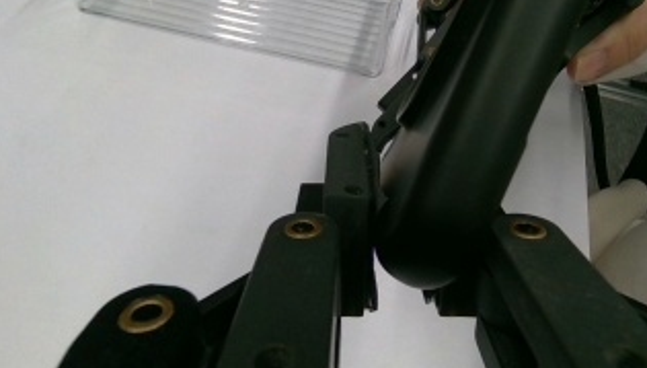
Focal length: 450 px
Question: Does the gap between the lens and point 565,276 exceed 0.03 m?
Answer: Yes

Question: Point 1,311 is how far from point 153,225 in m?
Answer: ~0.08 m

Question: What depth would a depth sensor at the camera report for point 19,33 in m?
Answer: ~0.35 m

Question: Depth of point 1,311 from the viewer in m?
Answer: ~0.25 m

